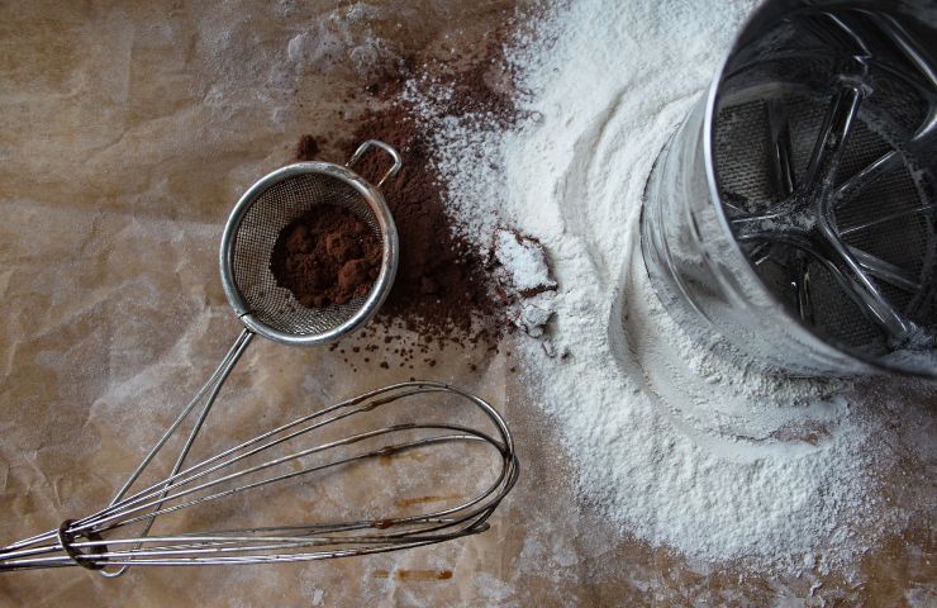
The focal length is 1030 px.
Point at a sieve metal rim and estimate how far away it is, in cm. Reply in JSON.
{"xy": [376, 286], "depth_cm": 37.3}
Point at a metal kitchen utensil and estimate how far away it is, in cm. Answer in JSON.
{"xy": [265, 288], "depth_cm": 38.5}
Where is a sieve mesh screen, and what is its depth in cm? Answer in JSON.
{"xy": [265, 240], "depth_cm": 38.7}
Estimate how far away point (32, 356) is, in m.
0.394
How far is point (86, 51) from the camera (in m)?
0.396
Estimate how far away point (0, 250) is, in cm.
39.5
